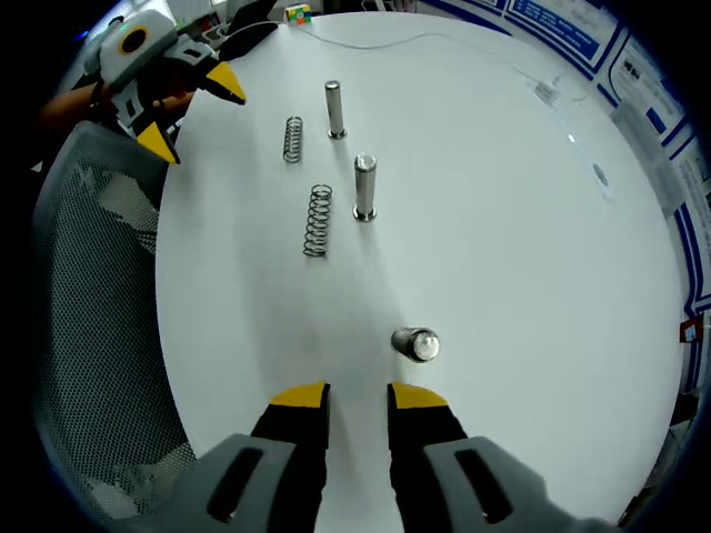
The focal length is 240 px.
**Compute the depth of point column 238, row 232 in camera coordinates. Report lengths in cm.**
16.6

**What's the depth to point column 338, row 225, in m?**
0.165

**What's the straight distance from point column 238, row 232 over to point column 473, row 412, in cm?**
22.4

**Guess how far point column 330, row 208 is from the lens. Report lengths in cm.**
16.9

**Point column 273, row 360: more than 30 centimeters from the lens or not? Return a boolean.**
False

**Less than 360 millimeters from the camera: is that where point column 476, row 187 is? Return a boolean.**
True

